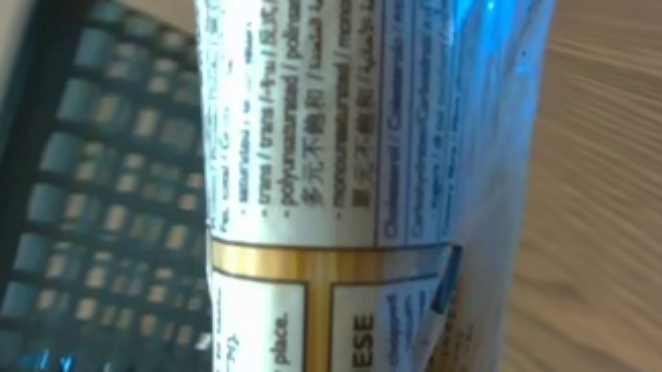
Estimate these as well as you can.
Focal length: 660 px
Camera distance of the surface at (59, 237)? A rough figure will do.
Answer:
About 17 inches.
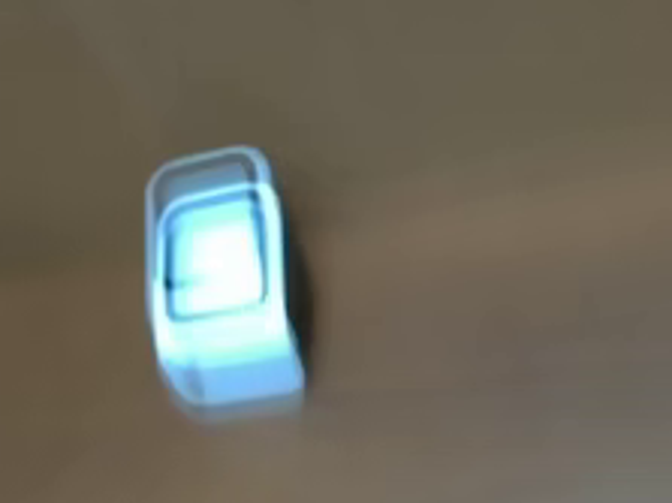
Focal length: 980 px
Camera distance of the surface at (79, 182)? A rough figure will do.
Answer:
About 30 inches.
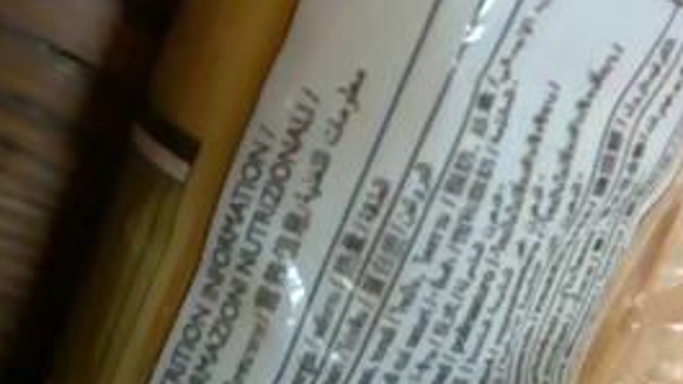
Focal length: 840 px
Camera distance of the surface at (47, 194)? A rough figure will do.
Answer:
About 3 inches.
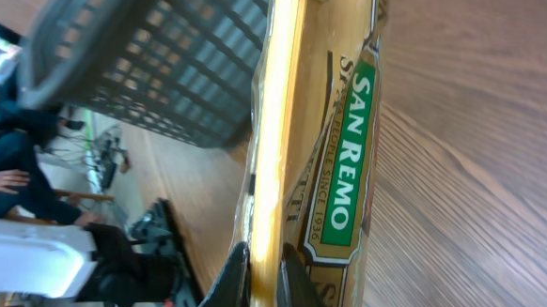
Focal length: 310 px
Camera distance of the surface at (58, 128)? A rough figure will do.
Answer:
About 99 inches.
